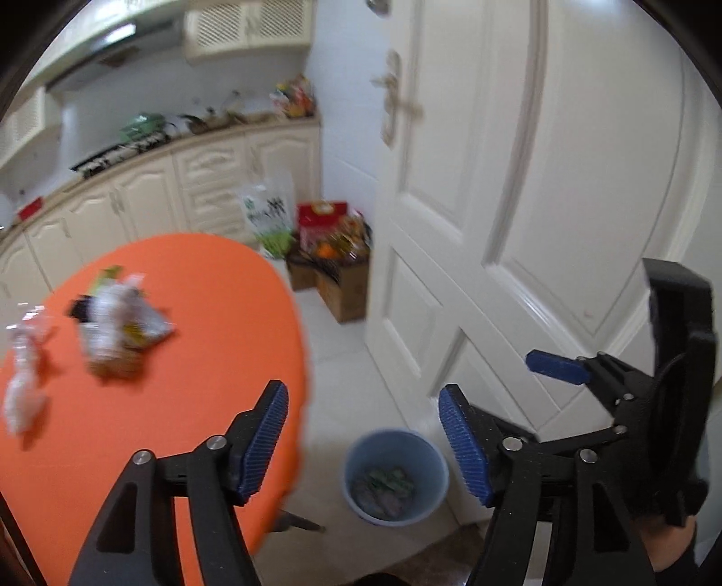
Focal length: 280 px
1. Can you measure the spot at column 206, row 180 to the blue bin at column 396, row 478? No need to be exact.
167 cm
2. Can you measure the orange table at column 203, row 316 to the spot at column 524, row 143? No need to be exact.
46 cm
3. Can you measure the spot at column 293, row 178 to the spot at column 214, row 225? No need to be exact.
54 cm
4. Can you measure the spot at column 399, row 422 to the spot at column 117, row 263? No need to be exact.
97 cm
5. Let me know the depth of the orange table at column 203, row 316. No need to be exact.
31 cm
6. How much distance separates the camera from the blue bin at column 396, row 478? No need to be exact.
79 cm
